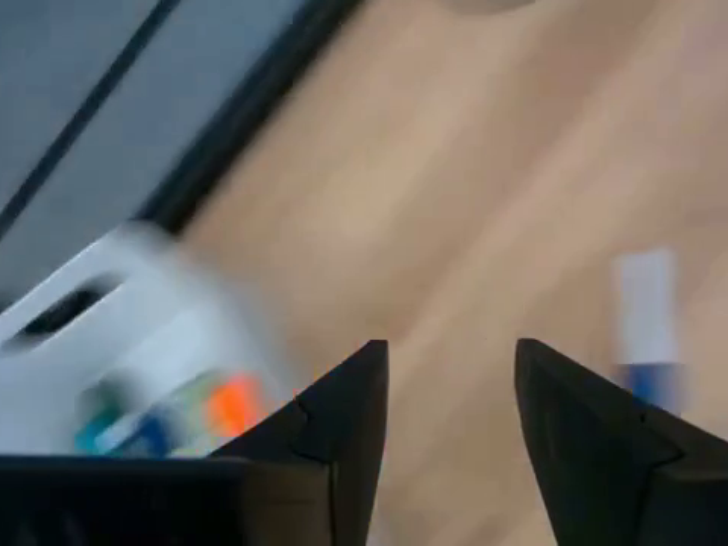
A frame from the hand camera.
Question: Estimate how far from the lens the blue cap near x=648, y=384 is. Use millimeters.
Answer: Somewhere near 215 mm.

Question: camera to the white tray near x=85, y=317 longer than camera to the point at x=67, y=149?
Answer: no

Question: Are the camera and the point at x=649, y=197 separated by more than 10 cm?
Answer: yes

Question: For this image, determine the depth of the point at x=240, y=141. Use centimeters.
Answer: I'd say 31.3 cm.

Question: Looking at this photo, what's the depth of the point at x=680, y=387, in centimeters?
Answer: It's roughly 21.1 cm from the lens.

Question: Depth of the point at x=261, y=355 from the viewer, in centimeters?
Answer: The camera is 27.8 cm from the point at x=261, y=355.

